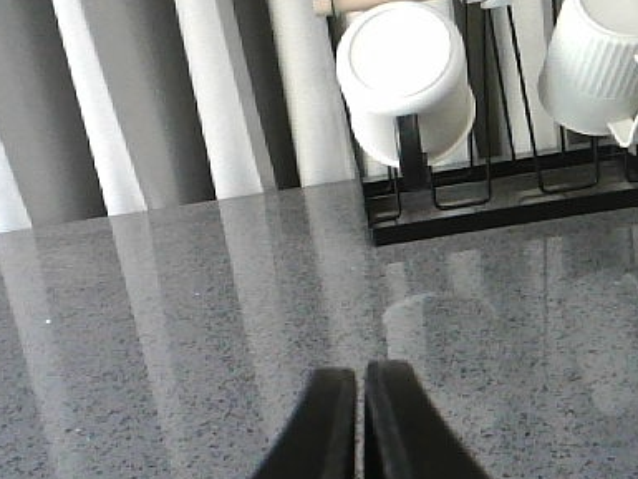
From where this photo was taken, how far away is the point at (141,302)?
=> approximately 0.570 m
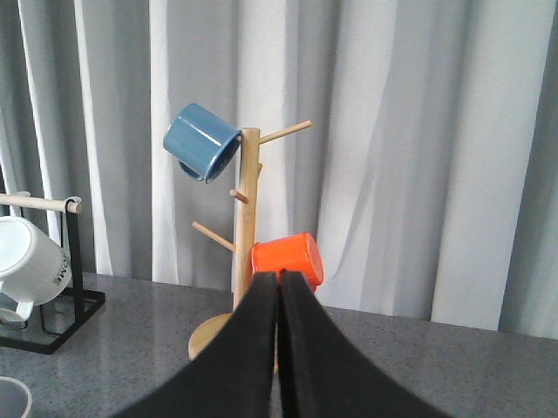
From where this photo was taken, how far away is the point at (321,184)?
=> approximately 0.643 m
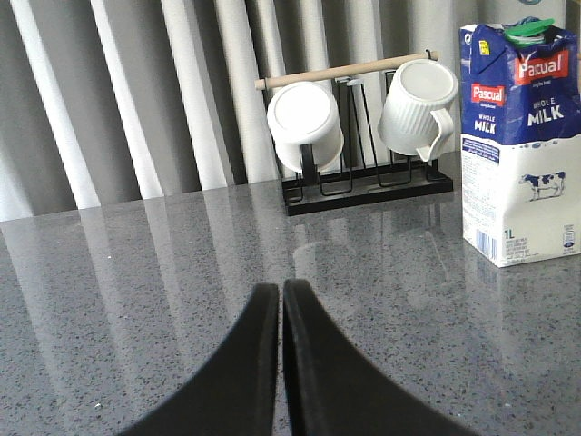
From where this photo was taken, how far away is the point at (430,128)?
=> approximately 0.538 m
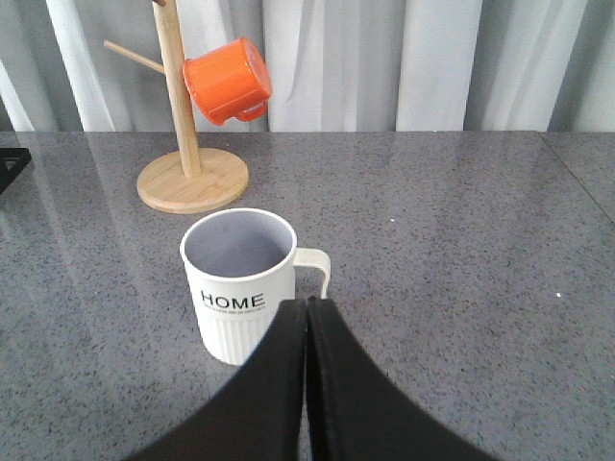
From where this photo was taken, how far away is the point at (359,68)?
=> approximately 0.634 m
